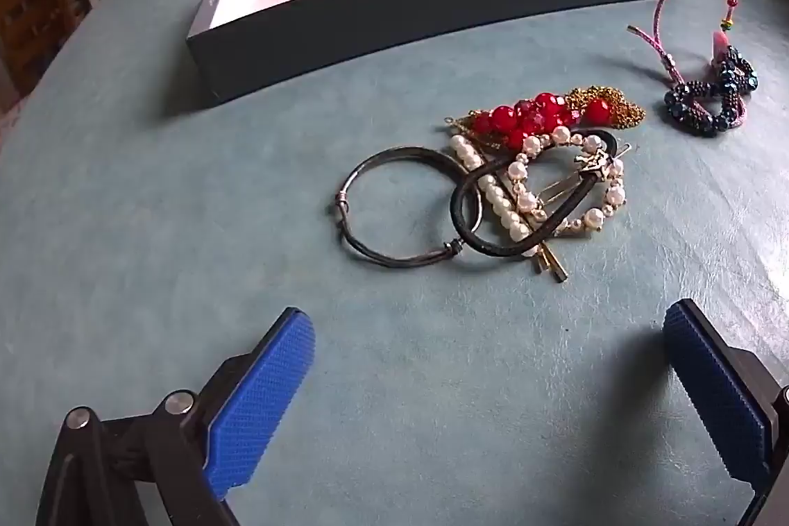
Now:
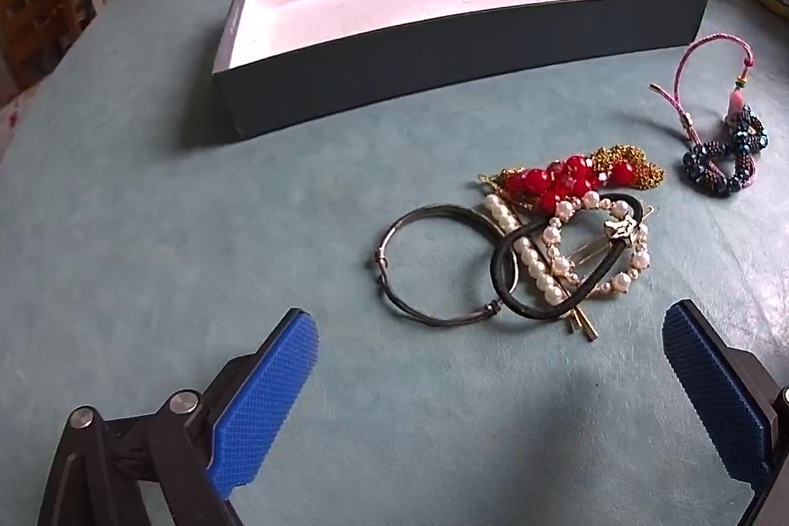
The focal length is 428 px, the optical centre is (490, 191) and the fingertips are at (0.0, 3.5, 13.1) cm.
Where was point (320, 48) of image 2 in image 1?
[291, 5]
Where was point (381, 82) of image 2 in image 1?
[354, 39]
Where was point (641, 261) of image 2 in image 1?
[616, 197]
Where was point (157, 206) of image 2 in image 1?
[138, 173]
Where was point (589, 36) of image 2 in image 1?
out of view
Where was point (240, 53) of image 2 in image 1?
[217, 22]
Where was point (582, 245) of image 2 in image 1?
[553, 182]
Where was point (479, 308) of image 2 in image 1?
[438, 247]
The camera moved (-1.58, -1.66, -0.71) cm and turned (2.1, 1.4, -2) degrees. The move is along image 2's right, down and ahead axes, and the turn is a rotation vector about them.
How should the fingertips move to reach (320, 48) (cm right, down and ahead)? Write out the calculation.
Match in image 1: (291, 5)
Lens distortion: too large to triangulate
Depth ≈ 17.2 cm
Right of the camera ≈ -7.6 cm
Down from the camera ≈ -6.3 cm
From the fingertips = (right, down, depth) − fingertips = (-7.6, -6.3, 17.2) − (0.0, 3.5, 13.1) = (-7.6, -9.8, 4.1) cm
Between the fingers? no
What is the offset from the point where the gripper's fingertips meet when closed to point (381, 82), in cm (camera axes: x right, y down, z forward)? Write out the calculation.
Match in image 1: (354, 39)
Lens distortion: too large to triangulate
Depth ≈ 20.1 cm
Right of the camera ≈ -5.4 cm
Down from the camera ≈ -5.3 cm
From the fingertips = (right, down, depth) − fingertips = (-5.4, -5.3, 20.1) − (0.0, 3.5, 13.1) = (-5.4, -8.8, 7.0) cm
Between the fingers? no
